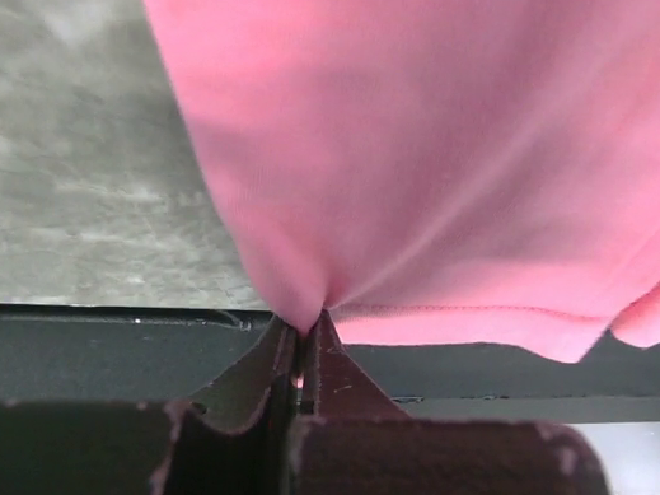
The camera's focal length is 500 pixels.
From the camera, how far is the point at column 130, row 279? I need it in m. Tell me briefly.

The point at column 130, row 279 is at a depth of 0.136 meters.

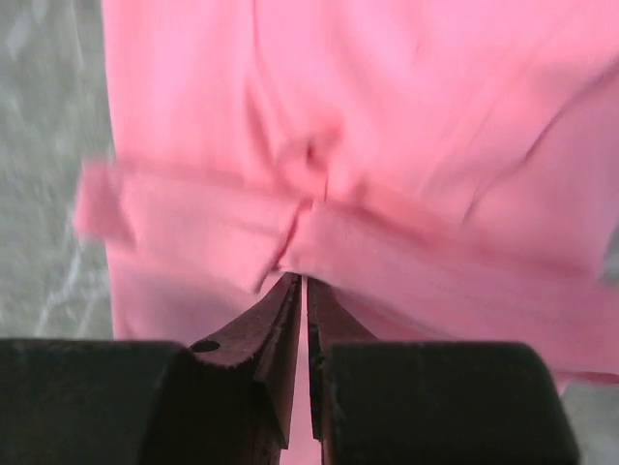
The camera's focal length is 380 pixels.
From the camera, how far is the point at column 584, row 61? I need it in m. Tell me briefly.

The point at column 584, row 61 is at a depth of 0.109 meters.

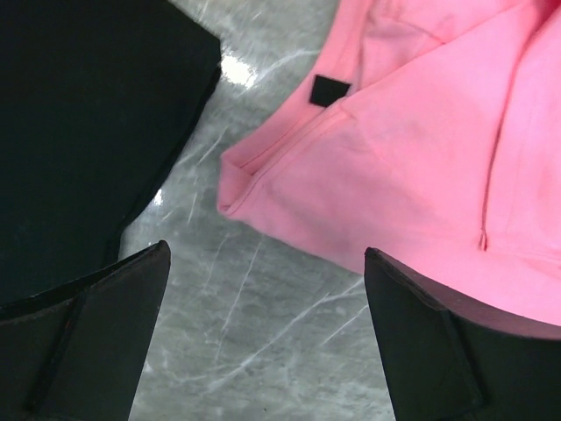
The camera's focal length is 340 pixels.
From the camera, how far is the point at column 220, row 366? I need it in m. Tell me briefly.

The point at column 220, row 366 is at a depth of 0.242 meters.

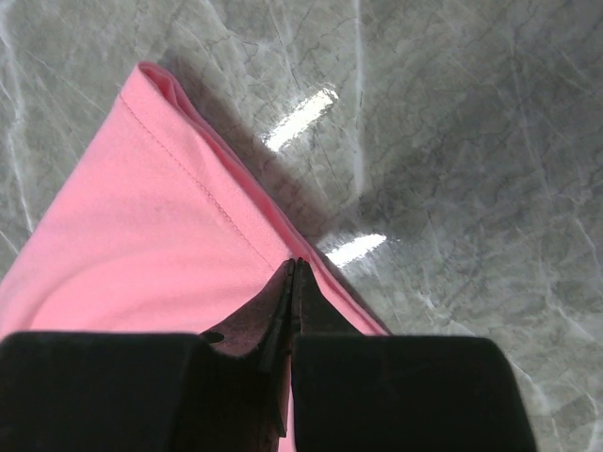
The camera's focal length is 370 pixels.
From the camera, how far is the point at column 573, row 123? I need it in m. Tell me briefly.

The point at column 573, row 123 is at a depth of 0.114 meters.

